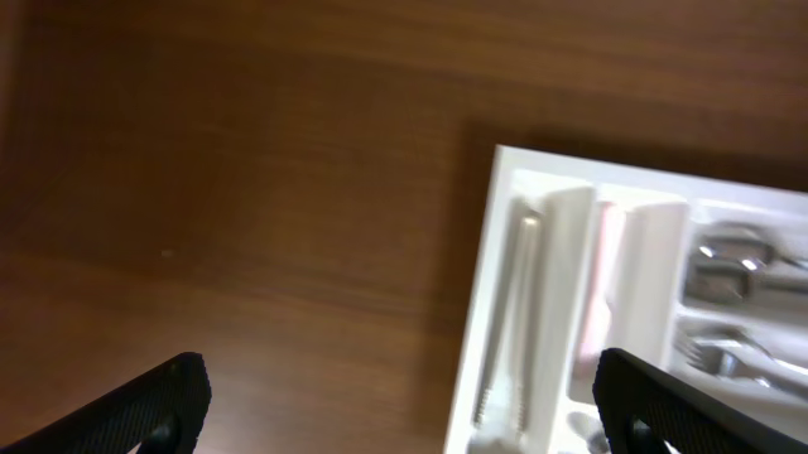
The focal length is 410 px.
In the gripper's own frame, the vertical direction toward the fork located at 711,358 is down.
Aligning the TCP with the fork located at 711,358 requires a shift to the right.
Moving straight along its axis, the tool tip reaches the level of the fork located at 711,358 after 23.0 cm.
